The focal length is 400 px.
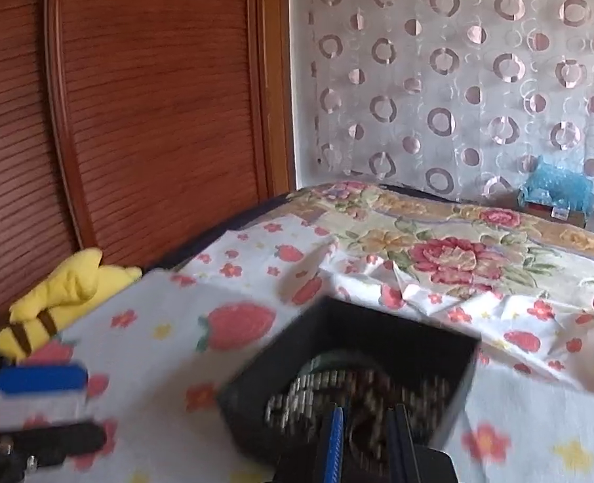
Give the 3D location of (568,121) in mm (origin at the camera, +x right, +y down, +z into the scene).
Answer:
(1242, -645, 1561)

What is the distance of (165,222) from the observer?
113.3 centimetres

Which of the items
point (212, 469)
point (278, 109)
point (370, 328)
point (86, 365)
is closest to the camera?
point (212, 469)

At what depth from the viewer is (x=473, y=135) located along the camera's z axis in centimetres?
185.5

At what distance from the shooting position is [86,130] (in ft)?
2.838

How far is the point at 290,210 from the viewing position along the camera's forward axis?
130.1 centimetres

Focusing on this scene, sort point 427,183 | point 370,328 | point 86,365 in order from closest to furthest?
point 370,328
point 86,365
point 427,183

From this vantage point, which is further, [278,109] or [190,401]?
[278,109]

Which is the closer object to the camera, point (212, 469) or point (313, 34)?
point (212, 469)

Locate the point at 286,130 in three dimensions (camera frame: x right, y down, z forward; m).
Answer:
(-0.075, -0.663, 2.367)

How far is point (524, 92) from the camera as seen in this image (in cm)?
163.3

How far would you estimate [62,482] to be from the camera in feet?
0.752

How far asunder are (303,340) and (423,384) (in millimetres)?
96

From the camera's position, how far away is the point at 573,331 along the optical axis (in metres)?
0.660

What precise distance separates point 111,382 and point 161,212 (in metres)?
0.841

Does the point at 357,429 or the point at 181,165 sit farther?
the point at 181,165

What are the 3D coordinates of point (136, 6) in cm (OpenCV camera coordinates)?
(-44.3, -63.3, 87.7)

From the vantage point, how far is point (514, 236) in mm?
1127

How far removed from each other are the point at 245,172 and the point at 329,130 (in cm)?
106.6

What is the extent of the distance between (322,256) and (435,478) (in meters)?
0.909

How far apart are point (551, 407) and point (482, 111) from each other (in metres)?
1.871

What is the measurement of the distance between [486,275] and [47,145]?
1134 mm

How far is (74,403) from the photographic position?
1.005ft
